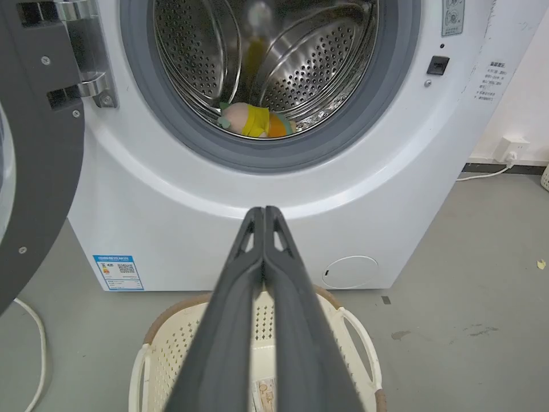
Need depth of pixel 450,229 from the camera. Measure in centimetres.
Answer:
84.6cm, roughly.
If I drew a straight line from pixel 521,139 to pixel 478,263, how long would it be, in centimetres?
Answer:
Best guess: 61.0cm.
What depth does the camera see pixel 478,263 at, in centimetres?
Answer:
Estimated at 75.1cm.
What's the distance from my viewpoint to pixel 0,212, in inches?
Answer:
Depth: 7.6in.
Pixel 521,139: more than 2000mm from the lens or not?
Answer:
No
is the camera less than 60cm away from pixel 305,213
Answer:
Yes
